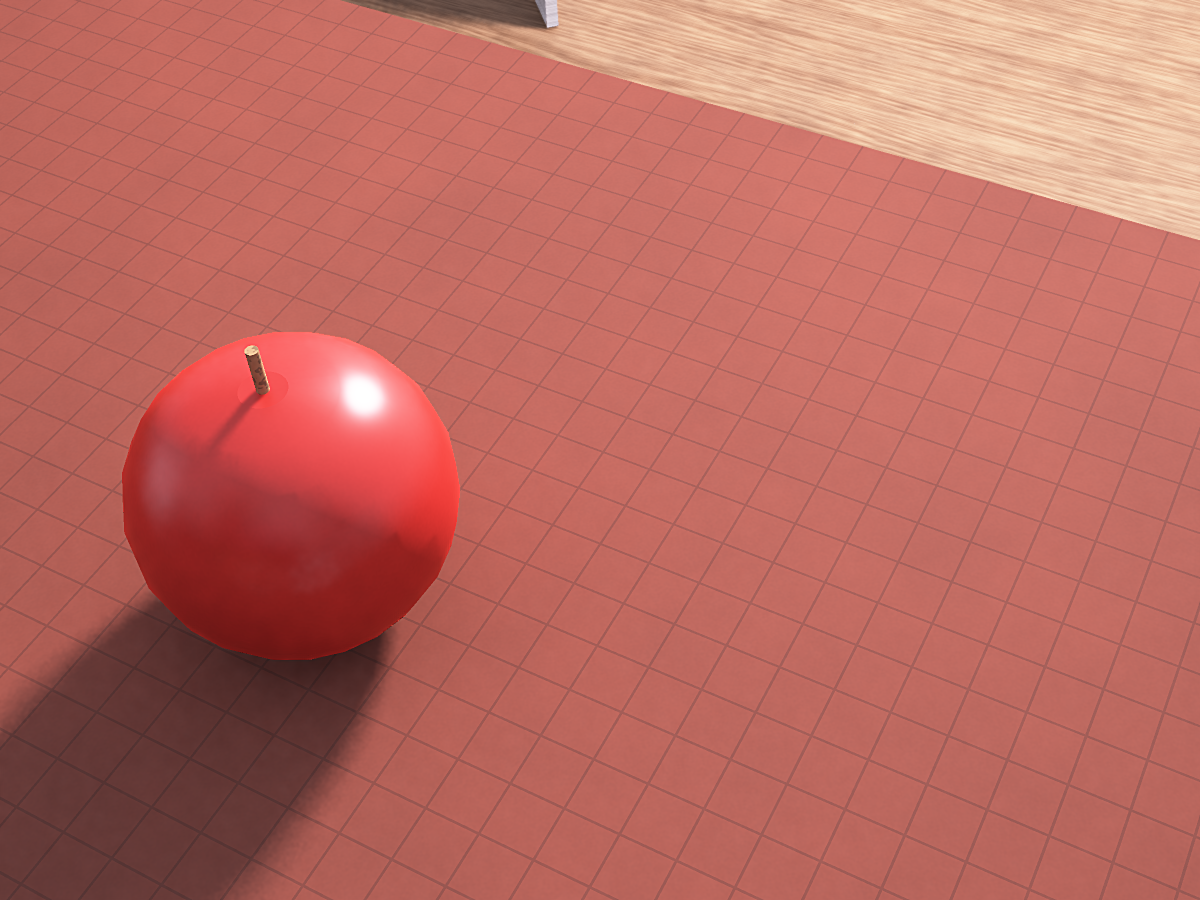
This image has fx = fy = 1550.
How much distance lies between the surface at (361, 351) and the surface at (805, 89), point to point in cm?

154.6

From where this photo was taken, how far away is the surface at (242, 555) in cm?

27.5

Distance between the surface at (325, 455) and the surface at (171, 891) please
Measure in cm.

8.5

